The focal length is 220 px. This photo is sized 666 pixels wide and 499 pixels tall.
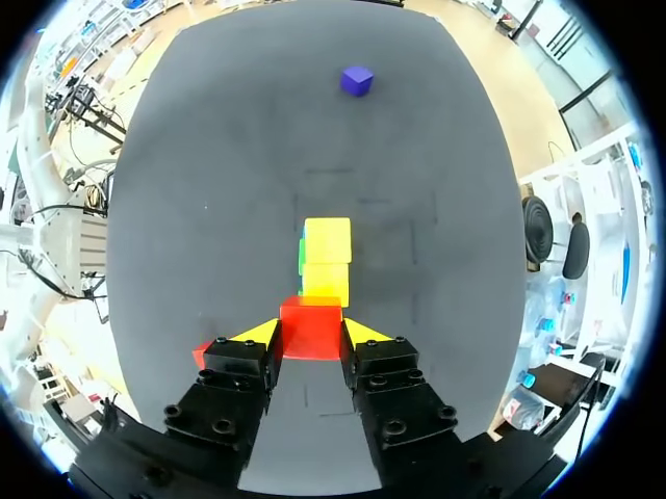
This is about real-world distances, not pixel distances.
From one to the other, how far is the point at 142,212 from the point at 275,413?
0.334 m

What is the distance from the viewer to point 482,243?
0.743 feet

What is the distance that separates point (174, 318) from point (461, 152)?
0.444 meters

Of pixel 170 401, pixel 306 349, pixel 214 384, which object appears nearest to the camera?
pixel 214 384

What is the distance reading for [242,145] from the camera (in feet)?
0.801

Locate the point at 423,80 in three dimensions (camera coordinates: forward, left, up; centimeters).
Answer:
(24.7, -16.3, 25.5)

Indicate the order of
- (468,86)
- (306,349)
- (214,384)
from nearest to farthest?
(214,384) < (306,349) < (468,86)

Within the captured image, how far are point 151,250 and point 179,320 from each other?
104 mm

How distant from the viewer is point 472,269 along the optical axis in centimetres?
22.5

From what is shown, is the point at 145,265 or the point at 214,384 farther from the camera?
the point at 145,265

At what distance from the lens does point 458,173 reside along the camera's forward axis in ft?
0.769

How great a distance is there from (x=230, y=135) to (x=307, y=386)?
327 millimetres

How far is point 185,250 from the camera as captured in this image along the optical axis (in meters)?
0.236

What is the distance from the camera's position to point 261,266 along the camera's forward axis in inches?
9.15

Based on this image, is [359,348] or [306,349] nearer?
[359,348]

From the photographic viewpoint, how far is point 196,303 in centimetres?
23.1

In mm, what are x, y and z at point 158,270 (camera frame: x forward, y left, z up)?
(235, 214, -38)

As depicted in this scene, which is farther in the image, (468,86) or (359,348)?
(468,86)

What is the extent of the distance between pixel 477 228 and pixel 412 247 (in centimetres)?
10.1

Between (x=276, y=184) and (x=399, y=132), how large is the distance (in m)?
0.166

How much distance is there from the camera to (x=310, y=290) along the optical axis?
144 mm

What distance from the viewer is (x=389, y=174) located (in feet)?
0.776

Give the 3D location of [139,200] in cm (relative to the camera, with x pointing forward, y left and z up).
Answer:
(24.4, 26.8, 6.4)
